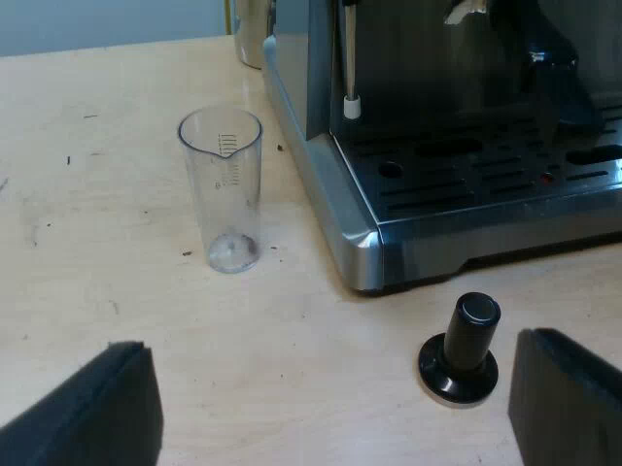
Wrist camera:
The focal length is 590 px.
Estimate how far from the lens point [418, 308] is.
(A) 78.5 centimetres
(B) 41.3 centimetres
B

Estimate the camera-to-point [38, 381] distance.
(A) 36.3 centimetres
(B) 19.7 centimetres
A

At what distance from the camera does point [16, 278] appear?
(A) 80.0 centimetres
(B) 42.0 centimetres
B

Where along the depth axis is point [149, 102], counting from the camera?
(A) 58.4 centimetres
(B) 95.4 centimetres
A

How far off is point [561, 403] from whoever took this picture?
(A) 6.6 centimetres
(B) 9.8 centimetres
B

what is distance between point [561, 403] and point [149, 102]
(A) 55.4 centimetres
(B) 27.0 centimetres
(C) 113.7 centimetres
A

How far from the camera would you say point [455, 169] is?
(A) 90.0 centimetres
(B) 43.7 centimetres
B

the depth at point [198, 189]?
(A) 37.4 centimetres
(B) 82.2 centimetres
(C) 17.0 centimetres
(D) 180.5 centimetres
A

